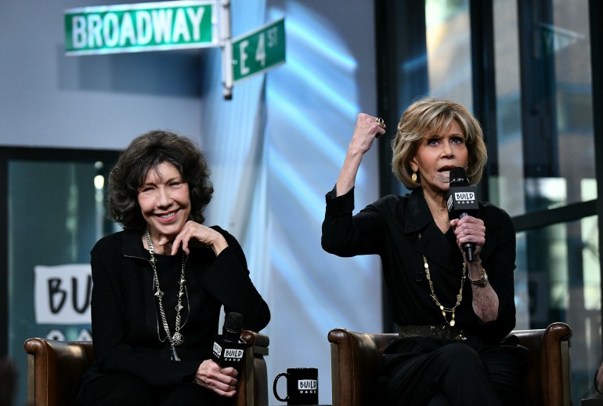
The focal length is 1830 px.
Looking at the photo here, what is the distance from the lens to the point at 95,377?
539cm

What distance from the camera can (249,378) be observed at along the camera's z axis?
555 centimetres

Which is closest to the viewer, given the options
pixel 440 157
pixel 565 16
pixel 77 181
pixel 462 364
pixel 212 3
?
pixel 462 364

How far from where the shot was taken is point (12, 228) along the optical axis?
13648 millimetres

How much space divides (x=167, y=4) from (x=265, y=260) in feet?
5.56

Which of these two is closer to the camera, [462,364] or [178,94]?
[462,364]

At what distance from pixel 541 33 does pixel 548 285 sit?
1.19 m

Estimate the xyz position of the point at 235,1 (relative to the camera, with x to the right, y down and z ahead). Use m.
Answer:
(-0.46, -1.41, 12.80)

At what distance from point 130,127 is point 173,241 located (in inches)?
324

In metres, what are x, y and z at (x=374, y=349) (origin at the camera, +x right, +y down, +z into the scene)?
(0.23, 0.47, 5.79)

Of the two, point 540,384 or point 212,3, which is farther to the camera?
point 212,3

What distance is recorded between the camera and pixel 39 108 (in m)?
13.5

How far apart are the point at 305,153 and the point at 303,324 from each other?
1039 millimetres

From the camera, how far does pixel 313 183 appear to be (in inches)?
435

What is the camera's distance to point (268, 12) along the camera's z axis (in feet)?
37.0

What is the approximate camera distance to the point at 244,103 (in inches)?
478

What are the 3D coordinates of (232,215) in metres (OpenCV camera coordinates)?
(-0.47, 0.09, 12.63)

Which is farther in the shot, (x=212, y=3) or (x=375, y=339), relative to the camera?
(x=212, y=3)

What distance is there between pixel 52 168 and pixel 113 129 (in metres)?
0.55

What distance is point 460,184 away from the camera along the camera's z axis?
515cm

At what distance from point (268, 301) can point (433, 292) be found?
5.36m

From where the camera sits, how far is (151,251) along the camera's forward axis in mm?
5805

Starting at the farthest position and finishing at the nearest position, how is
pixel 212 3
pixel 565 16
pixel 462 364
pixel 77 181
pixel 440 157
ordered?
pixel 77 181 > pixel 212 3 > pixel 565 16 > pixel 440 157 > pixel 462 364
